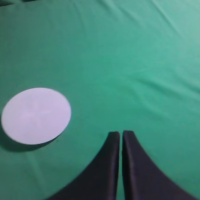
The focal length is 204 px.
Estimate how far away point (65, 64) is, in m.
0.465
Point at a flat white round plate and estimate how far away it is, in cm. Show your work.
Position in the image: (36, 115)
Edge pixels: (1, 115), (71, 115)
Size in pixels = 71 − 1 = 70 px
True size ≈ 12.2 cm
Distance from the camera = focal length × true size / size in pixels = 204 × 12.2 / 70 = 35.6 cm
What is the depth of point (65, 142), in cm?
35.6
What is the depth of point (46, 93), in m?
0.406
